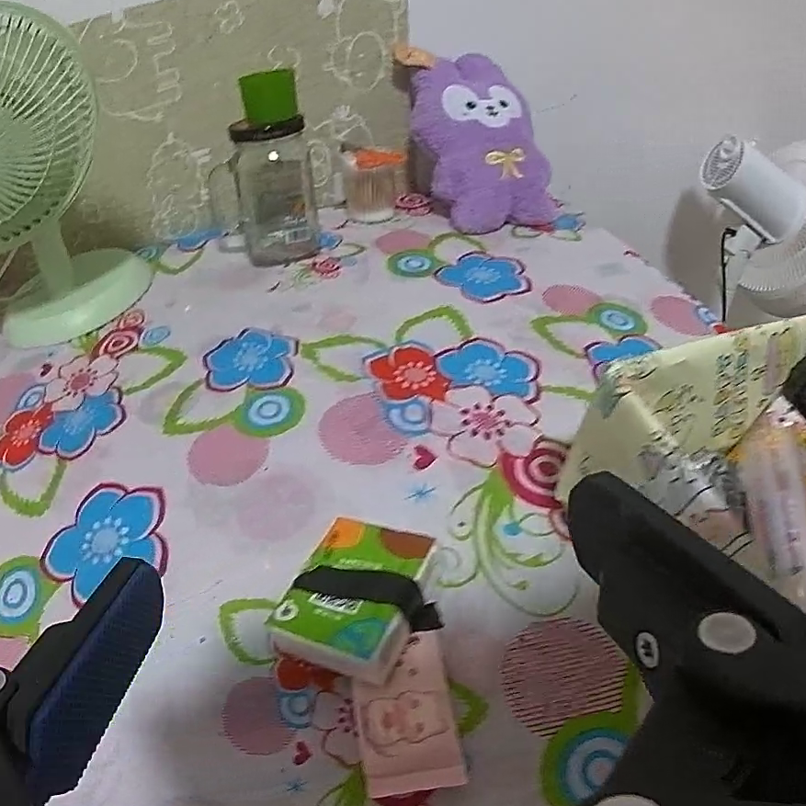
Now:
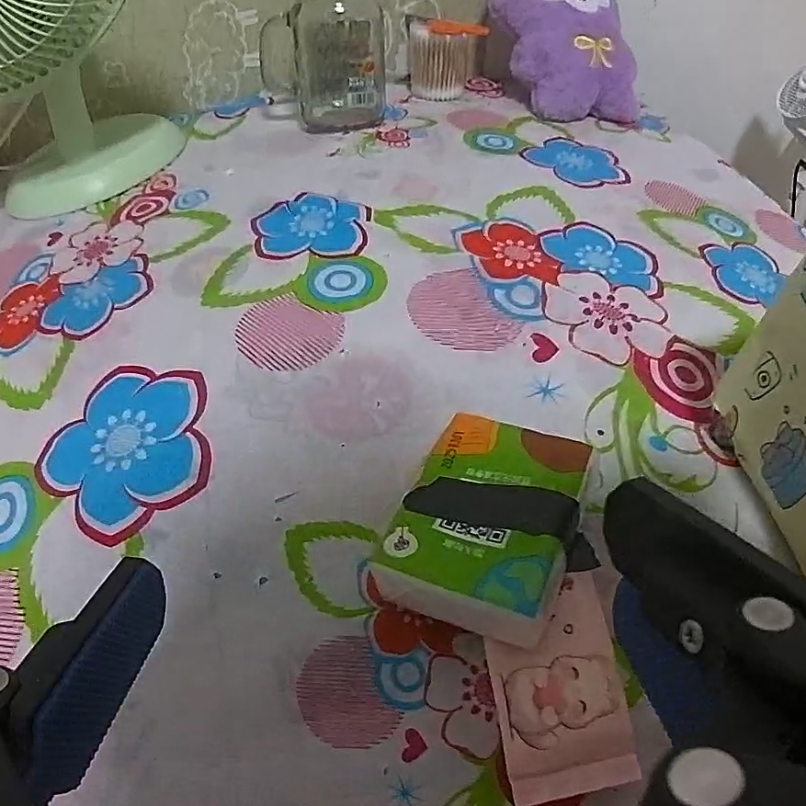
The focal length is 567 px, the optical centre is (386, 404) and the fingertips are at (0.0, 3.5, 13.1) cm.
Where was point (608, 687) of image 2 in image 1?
[441, 714]
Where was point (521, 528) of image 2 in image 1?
[370, 600]
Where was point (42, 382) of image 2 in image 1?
[43, 494]
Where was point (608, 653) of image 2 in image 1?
[443, 690]
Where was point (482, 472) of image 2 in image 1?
[349, 561]
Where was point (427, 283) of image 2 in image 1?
[337, 408]
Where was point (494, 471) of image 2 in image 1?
[358, 559]
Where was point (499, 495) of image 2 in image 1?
[358, 577]
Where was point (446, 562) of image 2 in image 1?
[314, 624]
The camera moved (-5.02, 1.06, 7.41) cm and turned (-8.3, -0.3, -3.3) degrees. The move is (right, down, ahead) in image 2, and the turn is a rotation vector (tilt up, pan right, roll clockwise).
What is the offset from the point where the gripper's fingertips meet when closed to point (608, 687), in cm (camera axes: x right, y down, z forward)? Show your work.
In image 1: (441, 714)
Lens distortion: too large to triangulate
Depth ≈ 14.7 cm
Right of the camera ≈ 6.7 cm
Down from the camera ≈ 8.6 cm
From the fingertips = (right, down, depth) - fingertips = (6.7, 8.6, 14.7) - (0.0, 3.5, 13.1) = (6.7, 5.1, 1.6) cm
Would closing now pinch that exact spot? no
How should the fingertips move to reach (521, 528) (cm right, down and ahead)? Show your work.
In image 1: (370, 600)
Lens distortion: small
Corrected for the turn = (370, 600) rotated by (8.3, 0.3, 3.3) degrees = (365, 511)
Shift in x = 365 - 521 = -156 px
Pixels from centre = 365 - 386 = -21 px
Depth = (focal length * move right - pixels from centre * move ahead) / shift = (567 * (-5.02) - (-21) * 7.41) / (-156) = (-2846.34 - (-155.61)) / (-156) = -2690.73 / (-156) = 17.2 cm
Right of the camera ≈ 4.2 cm
Down from the camera ≈ 3.9 cm
From the fingertips = (right, down, depth) - fingertips = (4.2, 3.9, 17.2) - (0.0, 3.5, 13.1) = (4.2, 0.4, 4.1) cm
Would closing now pinch that exact spot? no
